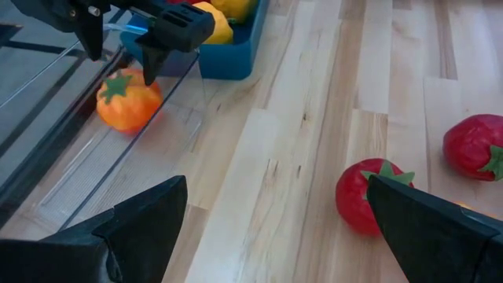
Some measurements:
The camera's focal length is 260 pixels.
Were the yellow pepper at (221, 38) dragged directly toward the gripper, would it drift left or right in this view?
1. left 2. right
2.
If I add a logo on one half, which half keeps it off the orange tomato at (130, 101), left or right?
1. right 2. left
1.
Would packing the red tomato at (474, 137) away shrink the tally of items left of the gripper in the camera's view?
1. no 2. yes
1.
If this photo were flipped top to bottom, would the orange tomato at (130, 101) appear to the right or left of the yellow pepper at (221, 38)?
1. left 2. right
1.
